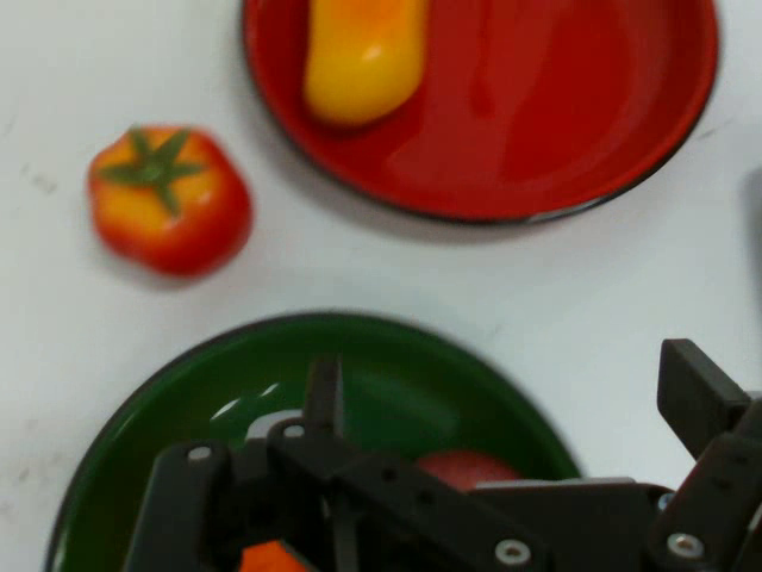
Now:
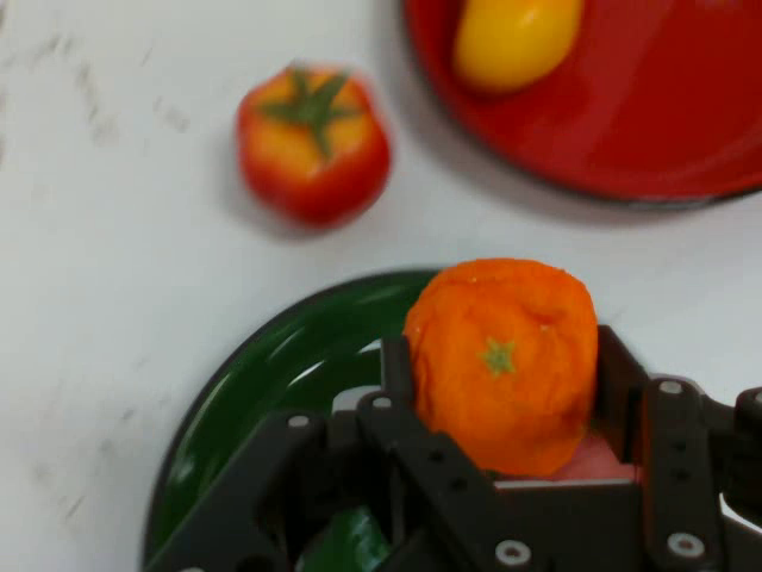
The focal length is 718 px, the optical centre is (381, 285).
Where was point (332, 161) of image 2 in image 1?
[182, 218]
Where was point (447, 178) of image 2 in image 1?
[317, 214]
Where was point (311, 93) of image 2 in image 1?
[152, 154]
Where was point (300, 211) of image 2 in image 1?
[159, 269]
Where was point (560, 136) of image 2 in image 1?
[421, 162]
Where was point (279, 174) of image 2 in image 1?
[131, 236]
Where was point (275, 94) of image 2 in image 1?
[117, 158]
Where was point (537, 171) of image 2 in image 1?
[395, 201]
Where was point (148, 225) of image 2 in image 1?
[21, 294]
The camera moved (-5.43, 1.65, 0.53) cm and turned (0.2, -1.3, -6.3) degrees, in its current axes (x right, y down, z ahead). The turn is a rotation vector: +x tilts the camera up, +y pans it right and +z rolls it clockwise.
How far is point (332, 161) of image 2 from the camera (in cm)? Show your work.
Same point in image 1: (182, 218)
Lens distortion: small
Corrected for the turn = (182, 218) rotated by (-0.2, 1.3, 6.3) degrees = (208, 201)
Parallax in x = 208 − 332 = -124 px
Pixels from centre = 208 − 381 = -173 px
Depth = (focal length × move right − pixels from centre × move ahead) / parallax = (718 × (-5.43) − (-173) × 0.53) / (-124) = (-3898.74 − (-91.69)) / (-124) = -3807.05 / (-124) = 30.7 cm
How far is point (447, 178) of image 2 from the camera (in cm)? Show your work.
Same point in image 1: (317, 214)
Lens distortion: small
Corrected for the turn = (317, 214) rotated by (-0.2, 1.3, 6.3) degrees = (341, 211)
Parallax in x = 341 − 447 = -106 px
Pixels from centre = 341 − 381 = -40 px
Depth = (focal length × move right − pixels from centre × move ahead) / parallax = (718 × (-5.43) − (-40) × 0.53) / (-106) = (-3898.74 − (-21.2)) / (-106) = -3877.54 / (-106) = 36.6 cm
